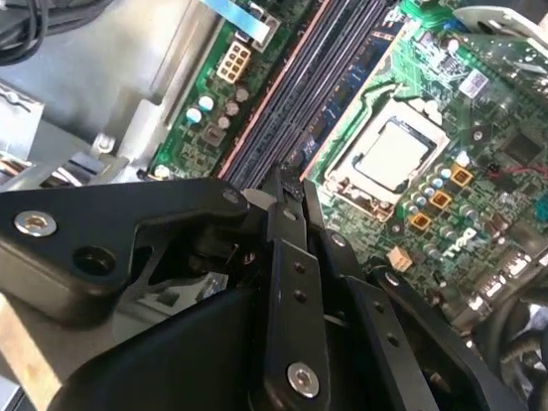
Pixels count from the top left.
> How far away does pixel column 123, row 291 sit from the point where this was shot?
69 millimetres
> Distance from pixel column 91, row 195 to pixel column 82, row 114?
179 millimetres
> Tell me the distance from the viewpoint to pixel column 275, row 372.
61 millimetres
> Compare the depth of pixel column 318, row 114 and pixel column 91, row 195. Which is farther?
pixel column 318, row 114
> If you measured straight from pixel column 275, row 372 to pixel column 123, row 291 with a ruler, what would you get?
30 millimetres
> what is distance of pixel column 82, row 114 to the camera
237 millimetres
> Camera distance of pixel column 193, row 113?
214 millimetres
